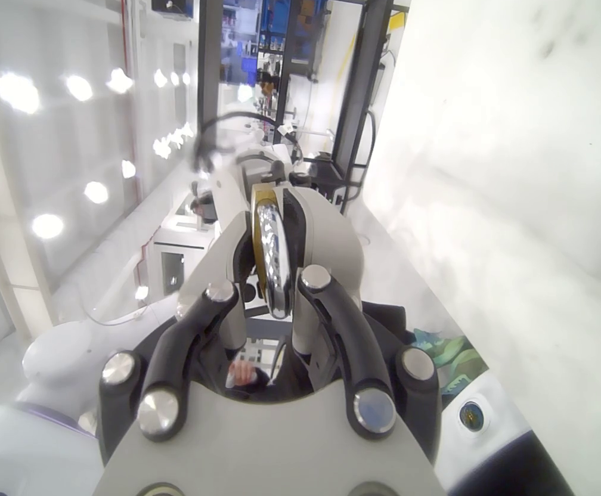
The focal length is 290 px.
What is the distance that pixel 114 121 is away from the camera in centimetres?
412.6

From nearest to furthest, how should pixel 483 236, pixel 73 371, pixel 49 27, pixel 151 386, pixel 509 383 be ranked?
pixel 151 386, pixel 509 383, pixel 483 236, pixel 73 371, pixel 49 27

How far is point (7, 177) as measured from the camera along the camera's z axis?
2735 mm

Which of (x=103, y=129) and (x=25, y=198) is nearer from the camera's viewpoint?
(x=25, y=198)

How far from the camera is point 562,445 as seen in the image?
0.582ft

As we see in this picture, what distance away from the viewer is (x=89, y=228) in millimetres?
4153

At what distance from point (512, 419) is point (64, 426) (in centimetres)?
64.9

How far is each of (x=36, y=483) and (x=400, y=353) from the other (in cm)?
38.3

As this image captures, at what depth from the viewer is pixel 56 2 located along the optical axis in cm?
272.5

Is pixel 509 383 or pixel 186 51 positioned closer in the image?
pixel 509 383

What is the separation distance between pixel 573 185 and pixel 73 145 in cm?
489.6

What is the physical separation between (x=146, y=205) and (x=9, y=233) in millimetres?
2239

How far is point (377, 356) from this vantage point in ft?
0.24

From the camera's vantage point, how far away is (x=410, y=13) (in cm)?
37.9

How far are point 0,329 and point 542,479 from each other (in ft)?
17.15

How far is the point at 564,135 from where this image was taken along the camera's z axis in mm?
181

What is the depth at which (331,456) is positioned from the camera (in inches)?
2.33

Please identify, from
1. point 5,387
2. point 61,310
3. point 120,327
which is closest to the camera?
point 120,327

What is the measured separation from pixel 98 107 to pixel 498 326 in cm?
519.5

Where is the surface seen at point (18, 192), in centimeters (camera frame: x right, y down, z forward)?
(-333.7, -62.7, 296.0)

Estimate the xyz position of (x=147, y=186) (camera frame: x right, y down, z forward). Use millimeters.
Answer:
(-2895, -1145, 5092)

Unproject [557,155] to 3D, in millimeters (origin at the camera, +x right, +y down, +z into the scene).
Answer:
(169, -60, 187)

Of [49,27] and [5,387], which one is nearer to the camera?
[49,27]
